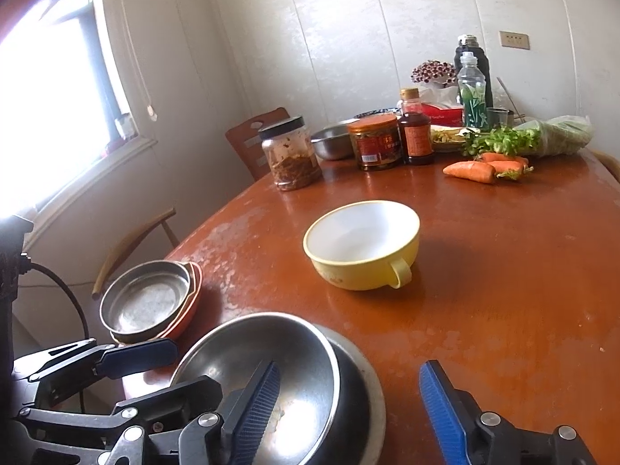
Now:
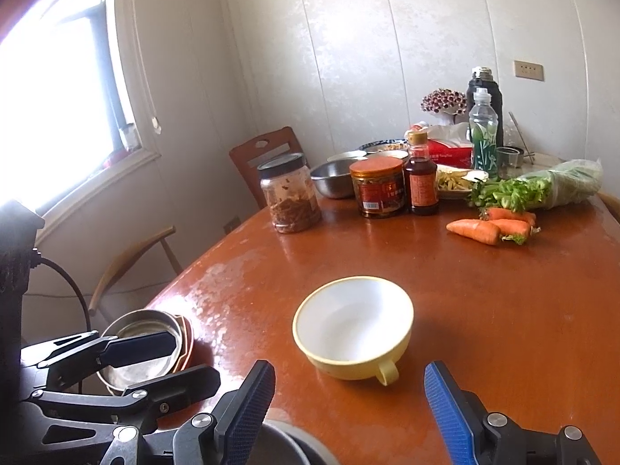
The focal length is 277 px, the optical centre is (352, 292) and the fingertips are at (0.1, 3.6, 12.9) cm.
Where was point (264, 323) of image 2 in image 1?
[272, 260]
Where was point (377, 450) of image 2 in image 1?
[396, 354]
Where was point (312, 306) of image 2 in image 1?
[320, 228]
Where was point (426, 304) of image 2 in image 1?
[429, 229]
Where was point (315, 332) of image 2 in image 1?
[325, 247]
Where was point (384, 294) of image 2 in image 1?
[389, 214]
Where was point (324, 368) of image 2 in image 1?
[335, 276]
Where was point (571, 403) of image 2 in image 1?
[585, 307]
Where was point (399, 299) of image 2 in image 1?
[404, 214]
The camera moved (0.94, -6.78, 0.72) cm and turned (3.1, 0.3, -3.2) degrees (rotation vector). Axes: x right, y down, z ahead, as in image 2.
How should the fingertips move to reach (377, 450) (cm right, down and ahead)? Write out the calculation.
In image 1: (396, 354)
Lens distortion: too large to triangulate
Estimated depth ≈ 19.8 cm
Right of the camera ≈ 2.0 cm
Down from the camera ≈ 12.9 cm
From the fingertips = (right, down, depth) - fingertips = (2.0, 12.9, 19.8) - (0.1, 3.6, 12.9) = (1.9, 9.3, 6.9) cm
Between the fingers? no
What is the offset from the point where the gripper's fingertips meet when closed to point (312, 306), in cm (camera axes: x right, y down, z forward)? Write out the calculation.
In image 1: (320, 228)
Lens distortion: small
Corrected for the turn = (320, 228) rotated by (-3.1, -0.3, 3.2) degrees = (322, 242)
Parallax in y = 242 - 306 = -64 px
Pixels from centre = 242 - 292 = -50 px
Depth = (focal length * move down - pixels from centre * move ahead) / parallax = (277 * (-6.78) - (-50) * 0.72) / (-64) = (-1878.06 - (-36)) / (-64) = -1842.06 / (-64) = 28.8 cm
Right of the camera = (x - centre x) * depth / focal length = (312 - 352) * 28.8 / 277 = -4.2 cm
Down from the camera = (y - centre y) * depth / focal length = (306 - 292) * 28.8 / 277 = 1.5 cm
From the fingertips = (right, down, depth) - fingertips = (-4.2, 1.5, 28.8) - (0.1, 3.6, 12.9) = (-4.3, -2.1, 15.9) cm
Between the fingers? no
